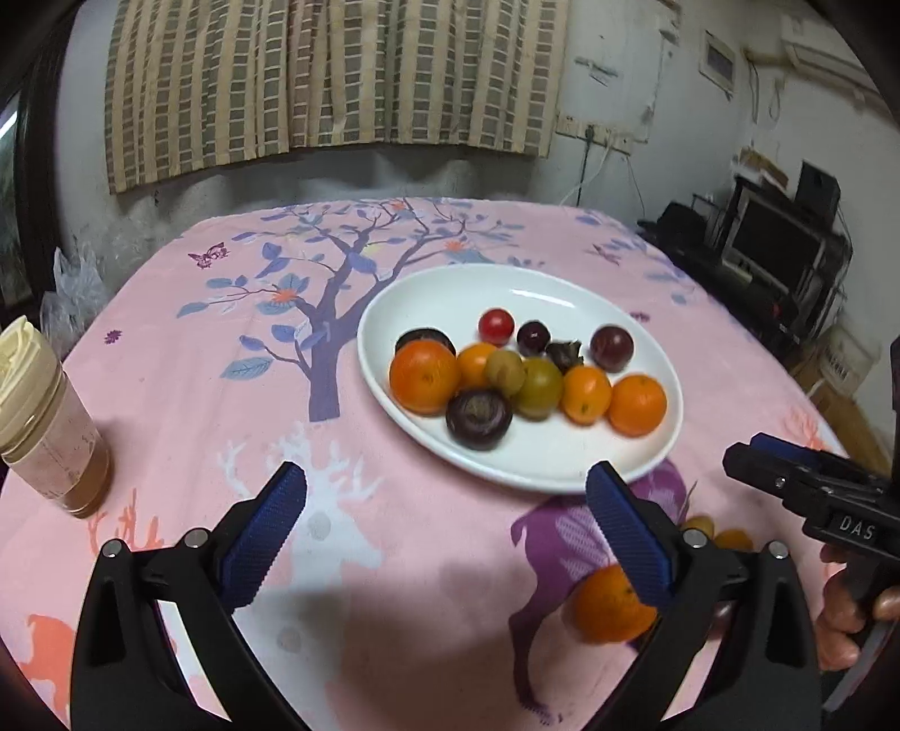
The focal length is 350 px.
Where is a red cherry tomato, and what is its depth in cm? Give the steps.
Position in the image: (496, 325)
Edge pixels: (478, 320), (513, 331)
Size in pixels = sqrt((513 - 478)**2 + (331 - 320)**2) = 37 px
True size ~ 3.0 cm
Depth = focal length * true size / size in pixels = 350 * 3.0 / 37 = 28.4 cm
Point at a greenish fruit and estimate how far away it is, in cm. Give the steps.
Position in the image: (541, 388)
Edge pixels: (532, 419), (547, 359)
Size in pixels = sqrt((547 - 532)**2 + (419 - 359)**2) = 62 px
True size ~ 4.1 cm
Depth = focal length * true size / size in pixels = 350 * 4.1 / 62 = 23.1 cm
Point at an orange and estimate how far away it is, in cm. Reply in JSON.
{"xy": [611, 609], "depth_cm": 11.6}
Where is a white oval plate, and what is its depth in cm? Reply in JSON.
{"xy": [562, 292], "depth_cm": 33.8}
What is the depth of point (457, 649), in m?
0.124
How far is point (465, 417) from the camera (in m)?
0.196
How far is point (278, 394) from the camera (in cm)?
23.1
